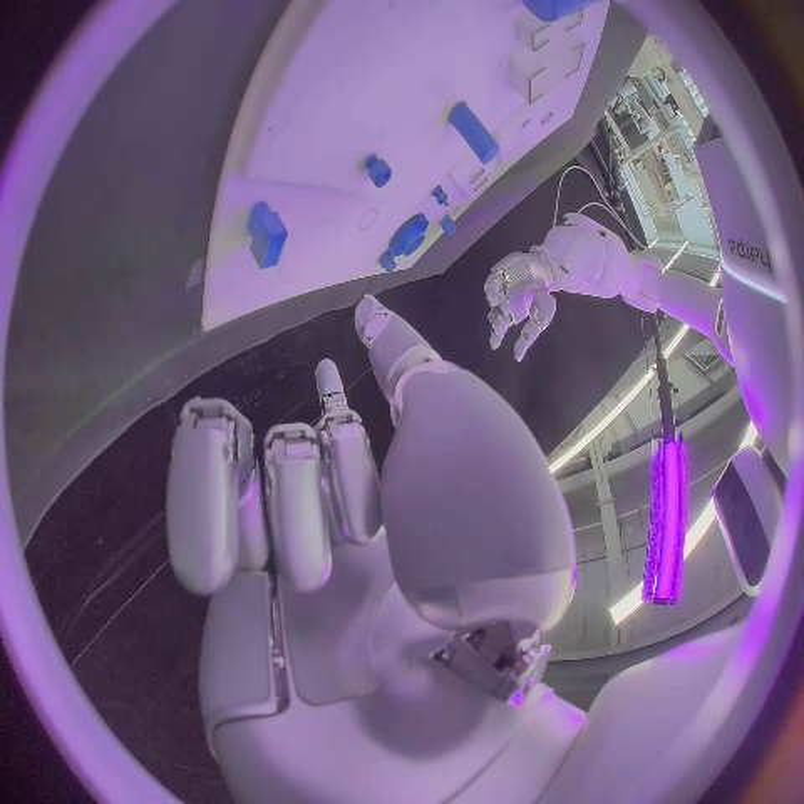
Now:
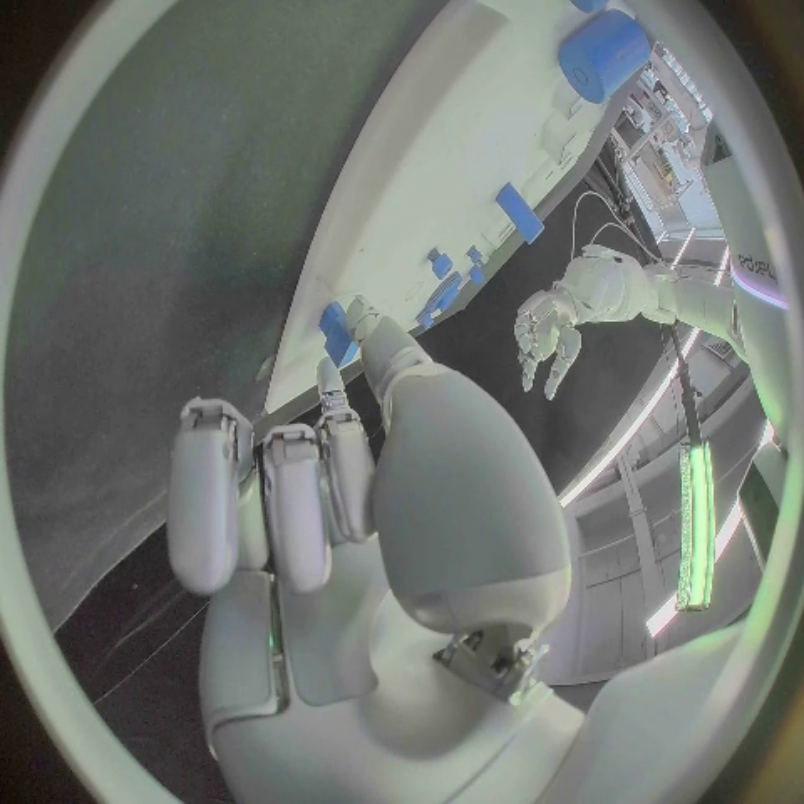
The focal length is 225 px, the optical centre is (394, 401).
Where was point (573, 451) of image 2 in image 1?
[544, 430]
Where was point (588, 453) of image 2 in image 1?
[559, 433]
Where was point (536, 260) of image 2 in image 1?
[519, 232]
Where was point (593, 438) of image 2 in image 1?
[565, 419]
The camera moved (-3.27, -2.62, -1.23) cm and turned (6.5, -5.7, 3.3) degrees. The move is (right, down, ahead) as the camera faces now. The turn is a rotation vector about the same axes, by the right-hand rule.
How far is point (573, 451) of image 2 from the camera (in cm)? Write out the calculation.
Same point in image 1: (544, 430)
Lens distortion: too large to triangulate
Depth ≈ 108.3 cm
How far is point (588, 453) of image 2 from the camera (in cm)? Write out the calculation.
Same point in image 1: (559, 433)
Lens distortion: too large to triangulate
Depth ≈ 105.5 cm
